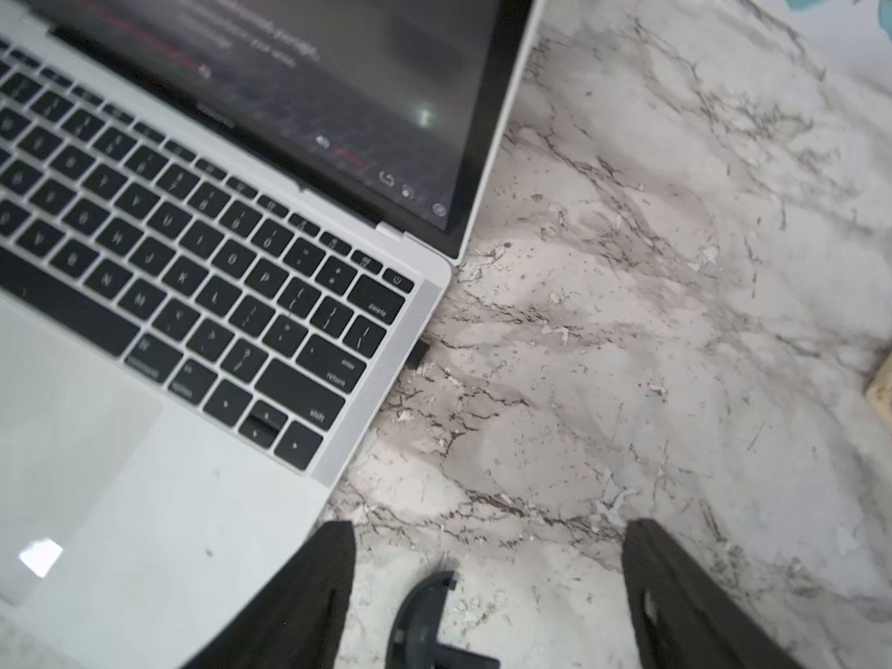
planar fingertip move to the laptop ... 15.2cm left, 7.0cm up.
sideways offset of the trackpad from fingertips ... 20.0cm left.
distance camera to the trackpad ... 17.1cm.
